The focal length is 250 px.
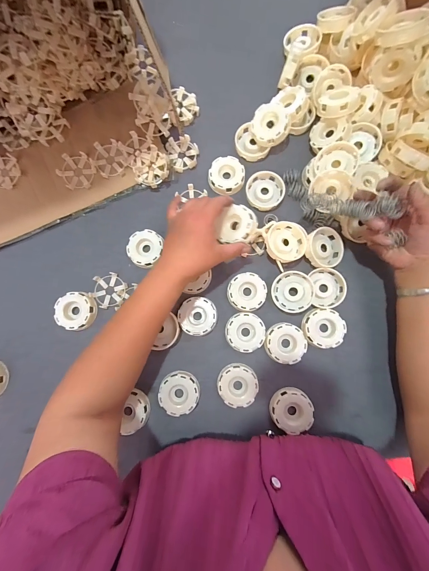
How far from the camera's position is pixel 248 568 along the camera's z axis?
19.7 centimetres

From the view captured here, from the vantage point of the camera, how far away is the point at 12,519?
206mm

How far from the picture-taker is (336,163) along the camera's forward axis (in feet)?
1.39

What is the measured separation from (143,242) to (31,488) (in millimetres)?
343

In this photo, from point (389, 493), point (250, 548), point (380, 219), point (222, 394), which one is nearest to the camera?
point (250, 548)

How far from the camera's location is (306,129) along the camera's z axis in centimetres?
46.2

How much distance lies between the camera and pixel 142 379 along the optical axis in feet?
1.35

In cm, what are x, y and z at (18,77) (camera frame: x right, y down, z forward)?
(-30.3, -32.1, 38.4)

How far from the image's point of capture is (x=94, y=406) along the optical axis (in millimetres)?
293

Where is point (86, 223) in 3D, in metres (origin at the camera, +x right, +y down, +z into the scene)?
(-0.243, -0.118, 0.473)

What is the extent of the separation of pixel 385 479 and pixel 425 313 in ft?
0.72

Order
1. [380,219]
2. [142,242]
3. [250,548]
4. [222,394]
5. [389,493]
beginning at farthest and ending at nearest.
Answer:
[142,242] → [222,394] → [380,219] → [389,493] → [250,548]

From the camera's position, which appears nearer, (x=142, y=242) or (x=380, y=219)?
(x=380, y=219)

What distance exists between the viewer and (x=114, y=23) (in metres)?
0.42

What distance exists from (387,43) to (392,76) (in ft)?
0.17

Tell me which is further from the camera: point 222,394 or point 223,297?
point 223,297

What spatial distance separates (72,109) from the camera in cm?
45.7

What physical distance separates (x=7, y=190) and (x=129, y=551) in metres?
0.55

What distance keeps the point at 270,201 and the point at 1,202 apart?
1.604 feet

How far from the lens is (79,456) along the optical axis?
250 mm

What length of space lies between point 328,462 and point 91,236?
1.688 feet

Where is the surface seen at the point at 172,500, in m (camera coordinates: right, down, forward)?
(-0.044, 0.226, 0.261)

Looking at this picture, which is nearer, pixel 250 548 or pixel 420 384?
pixel 250 548
